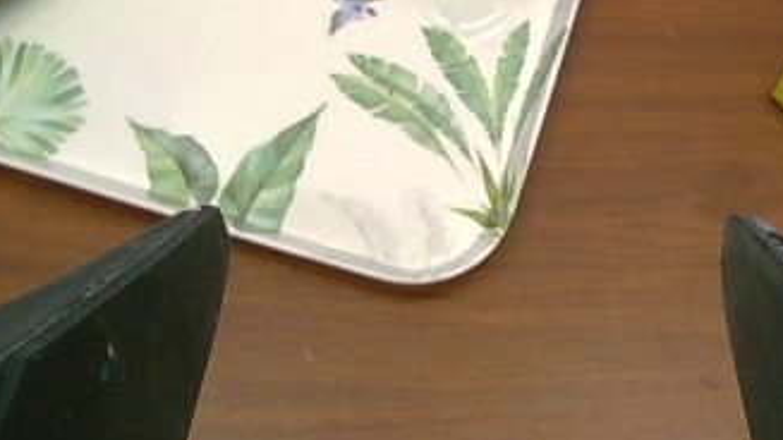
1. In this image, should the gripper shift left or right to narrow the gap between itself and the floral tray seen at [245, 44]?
left
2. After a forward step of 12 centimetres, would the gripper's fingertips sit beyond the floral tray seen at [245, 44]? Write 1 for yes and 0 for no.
0
